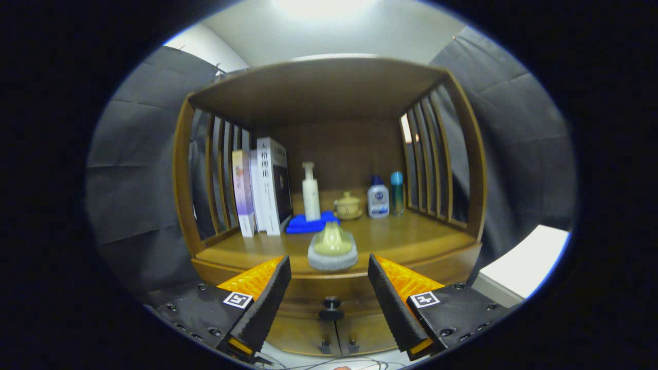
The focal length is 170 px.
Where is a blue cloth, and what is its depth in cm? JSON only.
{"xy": [303, 224], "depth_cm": 39.3}
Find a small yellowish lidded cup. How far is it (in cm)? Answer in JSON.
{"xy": [348, 205], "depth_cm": 46.7}
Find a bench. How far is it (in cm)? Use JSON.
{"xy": [411, 241], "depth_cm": 27.7}
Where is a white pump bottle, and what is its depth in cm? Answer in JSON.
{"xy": [310, 192], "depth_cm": 45.8}
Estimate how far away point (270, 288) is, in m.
0.090
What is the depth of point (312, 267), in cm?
22.6
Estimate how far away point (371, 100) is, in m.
0.391
